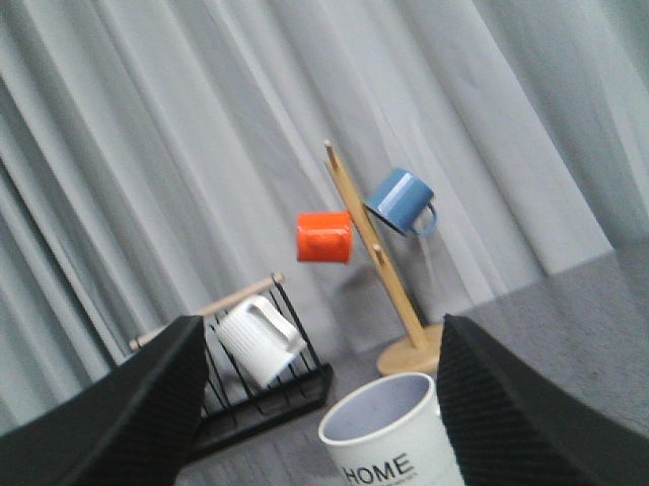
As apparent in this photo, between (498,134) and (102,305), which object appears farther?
(102,305)

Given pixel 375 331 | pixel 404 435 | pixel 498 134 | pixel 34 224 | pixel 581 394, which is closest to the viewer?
pixel 404 435

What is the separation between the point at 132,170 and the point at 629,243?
2.550 ft

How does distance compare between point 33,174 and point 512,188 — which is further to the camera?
point 33,174

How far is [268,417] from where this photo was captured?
695mm

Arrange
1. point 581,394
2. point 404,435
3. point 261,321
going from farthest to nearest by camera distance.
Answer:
point 261,321 > point 581,394 > point 404,435

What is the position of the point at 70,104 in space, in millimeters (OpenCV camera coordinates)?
(-408, -206, 819)

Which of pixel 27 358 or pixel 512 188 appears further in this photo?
pixel 27 358

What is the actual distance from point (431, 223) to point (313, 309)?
245 mm

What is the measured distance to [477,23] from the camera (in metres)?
0.713

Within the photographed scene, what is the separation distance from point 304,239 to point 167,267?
29.2 centimetres

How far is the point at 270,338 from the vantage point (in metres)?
0.640

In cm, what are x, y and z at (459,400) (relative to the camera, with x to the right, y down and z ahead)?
(2.8, 3.4, 10.1)

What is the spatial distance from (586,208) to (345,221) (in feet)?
1.149

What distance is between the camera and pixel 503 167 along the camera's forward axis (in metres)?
0.740

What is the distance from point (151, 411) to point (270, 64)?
77.6cm

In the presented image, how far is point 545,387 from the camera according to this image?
0.272 ft

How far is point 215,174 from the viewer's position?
831mm

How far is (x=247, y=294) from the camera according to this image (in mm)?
724

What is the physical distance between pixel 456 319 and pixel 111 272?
32.35 inches

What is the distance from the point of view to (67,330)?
34.46 inches

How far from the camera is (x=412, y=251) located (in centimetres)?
78.0

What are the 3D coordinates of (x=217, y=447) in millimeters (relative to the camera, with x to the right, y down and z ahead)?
(-142, 295, 688)
